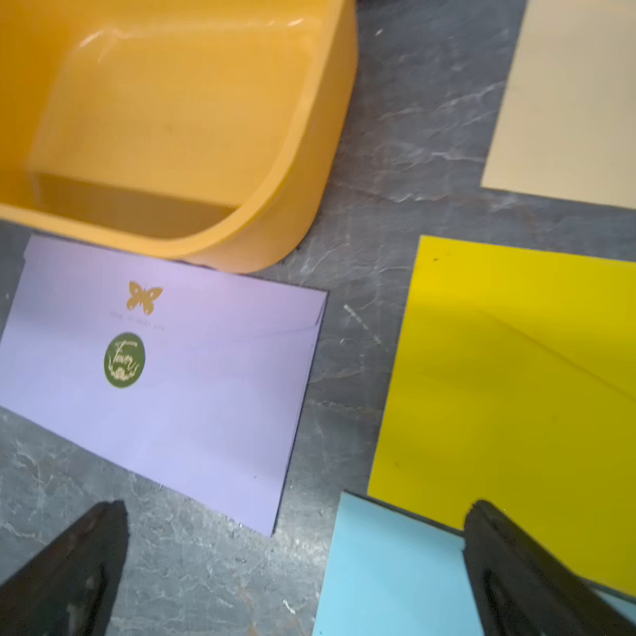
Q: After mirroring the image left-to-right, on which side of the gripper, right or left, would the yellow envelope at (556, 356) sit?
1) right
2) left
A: 2) left
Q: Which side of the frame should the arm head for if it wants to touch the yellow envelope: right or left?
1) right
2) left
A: 1) right
